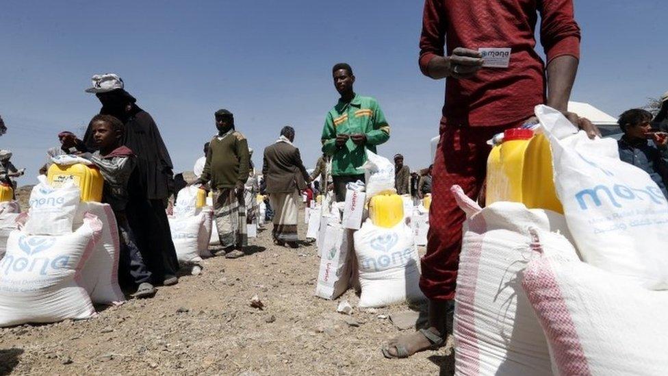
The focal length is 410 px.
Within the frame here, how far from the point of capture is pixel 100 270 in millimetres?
2854

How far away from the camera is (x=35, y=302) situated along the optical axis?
2428 mm

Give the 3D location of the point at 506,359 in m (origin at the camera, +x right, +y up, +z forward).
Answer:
(0.49, -0.48, 1.15)

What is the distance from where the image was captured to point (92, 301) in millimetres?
2900

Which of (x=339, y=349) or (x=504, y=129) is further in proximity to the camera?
(x=339, y=349)

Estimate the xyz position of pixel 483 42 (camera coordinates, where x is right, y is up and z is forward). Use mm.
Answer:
(609, 591, 1657)

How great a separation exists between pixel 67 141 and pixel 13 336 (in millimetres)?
1472

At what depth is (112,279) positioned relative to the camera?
2906 millimetres

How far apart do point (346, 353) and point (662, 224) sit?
4.80 feet

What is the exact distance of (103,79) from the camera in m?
3.47

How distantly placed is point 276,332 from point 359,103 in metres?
1.92

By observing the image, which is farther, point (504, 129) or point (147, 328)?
point (147, 328)

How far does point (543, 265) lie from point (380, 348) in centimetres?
128

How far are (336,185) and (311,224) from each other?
397 centimetres

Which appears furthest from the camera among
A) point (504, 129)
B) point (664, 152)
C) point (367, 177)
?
point (664, 152)

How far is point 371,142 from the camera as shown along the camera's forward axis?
10.7ft

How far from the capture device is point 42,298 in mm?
2441

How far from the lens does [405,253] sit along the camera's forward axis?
276cm

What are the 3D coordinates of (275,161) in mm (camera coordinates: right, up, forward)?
(-905, 402, 6289)

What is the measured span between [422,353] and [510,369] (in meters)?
0.84

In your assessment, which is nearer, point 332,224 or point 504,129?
point 504,129

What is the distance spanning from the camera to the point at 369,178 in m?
2.99

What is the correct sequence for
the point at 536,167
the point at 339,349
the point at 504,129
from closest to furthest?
the point at 536,167, the point at 504,129, the point at 339,349
